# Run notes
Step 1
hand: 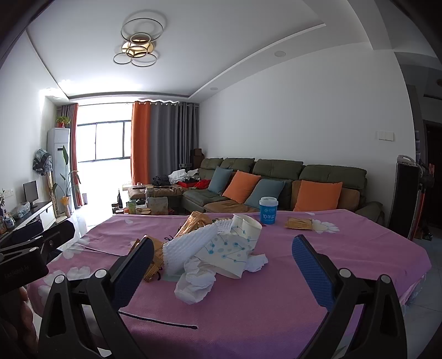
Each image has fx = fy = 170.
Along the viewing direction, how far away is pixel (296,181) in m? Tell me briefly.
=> Somewhere near 1.60 m.
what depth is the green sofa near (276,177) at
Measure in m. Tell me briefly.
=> Looks like 1.87 m.
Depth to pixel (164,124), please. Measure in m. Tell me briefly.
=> Looks like 3.60 m.
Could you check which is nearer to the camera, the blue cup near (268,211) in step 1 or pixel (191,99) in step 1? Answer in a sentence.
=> Pretty sure it's the blue cup near (268,211) in step 1.
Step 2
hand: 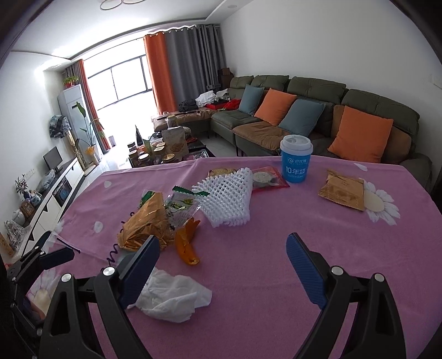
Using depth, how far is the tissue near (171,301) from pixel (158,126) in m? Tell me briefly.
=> Around 2.35 m.
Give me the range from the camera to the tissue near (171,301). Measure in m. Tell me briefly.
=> Maybe 0.12 m.
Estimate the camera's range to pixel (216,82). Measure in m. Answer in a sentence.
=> It's about 3.15 m away.
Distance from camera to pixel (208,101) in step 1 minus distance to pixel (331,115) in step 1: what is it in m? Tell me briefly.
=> Close to 2.17 m.
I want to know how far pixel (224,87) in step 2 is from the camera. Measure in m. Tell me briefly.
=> 3.01 m from the camera.
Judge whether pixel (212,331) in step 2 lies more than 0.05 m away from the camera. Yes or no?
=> yes
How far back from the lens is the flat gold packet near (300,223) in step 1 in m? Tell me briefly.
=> 0.46 m or so.
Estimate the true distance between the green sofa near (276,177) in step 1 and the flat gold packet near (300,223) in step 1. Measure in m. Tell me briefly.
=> About 1.49 m.
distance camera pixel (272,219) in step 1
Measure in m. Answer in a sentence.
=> Pixel (272,219) in step 1 sits about 0.50 m away.
